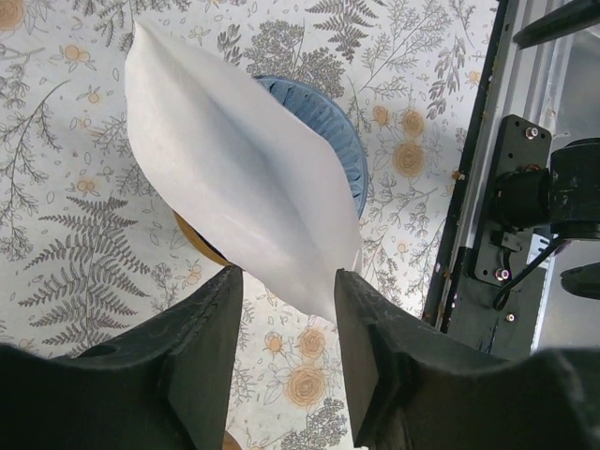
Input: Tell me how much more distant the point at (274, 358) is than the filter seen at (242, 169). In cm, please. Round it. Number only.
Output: 24
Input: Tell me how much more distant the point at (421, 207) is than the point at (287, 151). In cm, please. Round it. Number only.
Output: 29
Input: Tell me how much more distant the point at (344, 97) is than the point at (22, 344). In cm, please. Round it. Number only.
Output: 10
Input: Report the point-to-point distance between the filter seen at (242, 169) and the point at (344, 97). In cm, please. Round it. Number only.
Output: 31
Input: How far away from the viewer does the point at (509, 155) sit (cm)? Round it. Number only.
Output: 47
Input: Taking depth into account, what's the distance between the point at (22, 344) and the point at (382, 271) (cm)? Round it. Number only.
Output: 34
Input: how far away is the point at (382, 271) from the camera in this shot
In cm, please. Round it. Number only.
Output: 43
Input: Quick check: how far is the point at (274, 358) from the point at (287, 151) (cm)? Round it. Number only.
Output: 29
